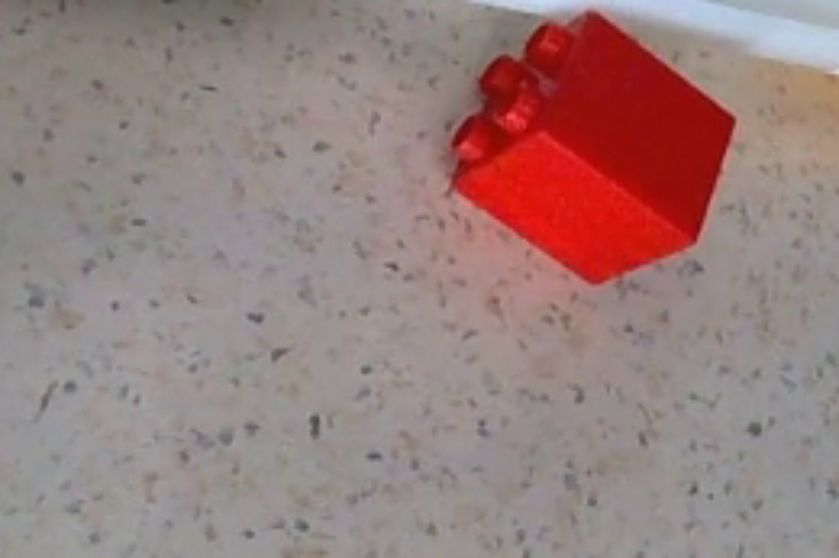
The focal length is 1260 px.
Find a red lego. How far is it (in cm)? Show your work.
Pixel: (595, 146)
Edges: (484, 73), (702, 224)
Size in the image = √((702 − 484)² + (224 − 73)²) = 265 px
True size ≈ 5.1 cm
Depth = focal length × true size / size in the image = 1260 × 5.1 / 265 = 24.2 cm
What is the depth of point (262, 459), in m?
0.219
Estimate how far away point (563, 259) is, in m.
0.255
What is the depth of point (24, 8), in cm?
22.3
